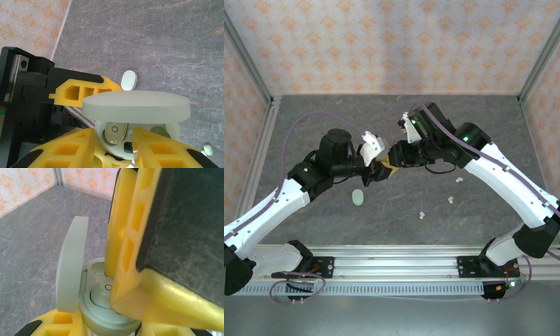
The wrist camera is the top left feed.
**I'd like the distance from the camera to the point at (8, 123).
Options: 4cm | 18cm | 9cm**
9cm

**Please give distance of the open case seen at (136, 106) from the point at (3, 79).
Options: 5cm | 9cm**
9cm

**How far is the point at (146, 89) to the point at (107, 66)?
Options: 6cm | 15cm | 4cm | 10cm**
15cm

**Estimate the depth separation of the point at (141, 20) relative to the open case seen at (136, 106).
Options: 24cm | 48cm | 17cm | 34cm**
34cm

